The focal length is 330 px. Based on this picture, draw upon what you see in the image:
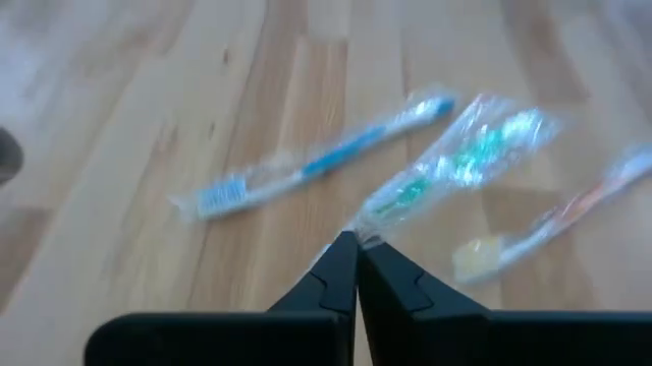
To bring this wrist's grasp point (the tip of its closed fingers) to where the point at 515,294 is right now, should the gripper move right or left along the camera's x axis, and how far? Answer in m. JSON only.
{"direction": "right", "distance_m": 0.087}

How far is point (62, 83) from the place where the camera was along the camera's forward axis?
10.58 inches

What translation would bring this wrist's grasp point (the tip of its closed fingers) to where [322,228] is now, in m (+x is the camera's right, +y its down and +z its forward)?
(-0.013, 0.006, 0.084)

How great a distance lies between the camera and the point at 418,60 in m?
0.267

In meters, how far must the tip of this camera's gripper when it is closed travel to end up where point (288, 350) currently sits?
0.076

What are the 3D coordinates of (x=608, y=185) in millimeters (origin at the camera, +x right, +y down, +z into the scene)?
(173, 0, 201)

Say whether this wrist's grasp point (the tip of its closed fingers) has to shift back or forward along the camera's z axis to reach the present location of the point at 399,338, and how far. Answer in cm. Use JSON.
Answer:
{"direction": "back", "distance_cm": 4.6}

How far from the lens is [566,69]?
10.07 inches

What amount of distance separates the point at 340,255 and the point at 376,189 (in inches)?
4.94

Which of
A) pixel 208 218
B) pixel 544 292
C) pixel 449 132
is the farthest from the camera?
pixel 449 132

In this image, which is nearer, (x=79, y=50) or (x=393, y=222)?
(x=393, y=222)

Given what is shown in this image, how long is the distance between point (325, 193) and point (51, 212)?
173mm

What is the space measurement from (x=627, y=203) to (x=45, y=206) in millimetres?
358

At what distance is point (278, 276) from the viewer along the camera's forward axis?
17.9 cm

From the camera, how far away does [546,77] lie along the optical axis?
9.92 inches

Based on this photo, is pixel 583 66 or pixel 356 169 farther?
pixel 583 66

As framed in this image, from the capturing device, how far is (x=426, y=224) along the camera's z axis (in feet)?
0.629

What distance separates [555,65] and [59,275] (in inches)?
14.59

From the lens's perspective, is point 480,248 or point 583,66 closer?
point 480,248

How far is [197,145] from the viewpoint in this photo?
22.9 centimetres

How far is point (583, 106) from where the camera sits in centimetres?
23.6

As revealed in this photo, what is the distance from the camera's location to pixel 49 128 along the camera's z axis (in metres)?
0.243

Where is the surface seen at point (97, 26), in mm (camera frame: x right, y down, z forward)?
(-219, -151, 310)

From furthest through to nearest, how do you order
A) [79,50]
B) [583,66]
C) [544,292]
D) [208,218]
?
[79,50]
[583,66]
[208,218]
[544,292]

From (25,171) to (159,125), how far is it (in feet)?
0.300

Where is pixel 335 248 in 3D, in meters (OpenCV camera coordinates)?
(0.002, 0.017, 0.089)
